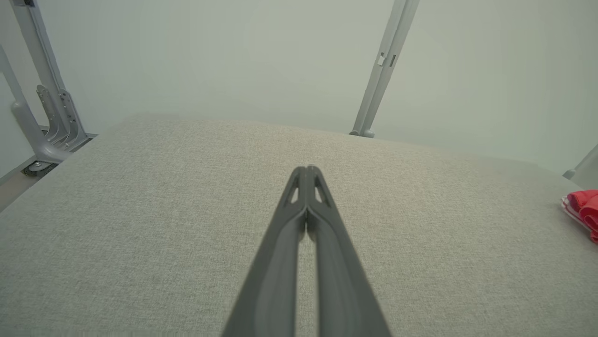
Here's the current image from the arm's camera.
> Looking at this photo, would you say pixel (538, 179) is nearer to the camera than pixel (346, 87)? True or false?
true
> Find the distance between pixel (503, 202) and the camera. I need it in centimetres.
~37.4 cm
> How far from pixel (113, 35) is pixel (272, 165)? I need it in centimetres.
~68.2 cm
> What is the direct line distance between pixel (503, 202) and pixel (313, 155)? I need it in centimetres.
~33.2 cm
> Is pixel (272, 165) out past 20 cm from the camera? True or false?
true
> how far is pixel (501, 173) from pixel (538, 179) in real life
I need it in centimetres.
~11.2 cm
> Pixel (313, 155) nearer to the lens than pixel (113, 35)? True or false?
true
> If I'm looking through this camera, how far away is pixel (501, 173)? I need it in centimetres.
~47.0 cm
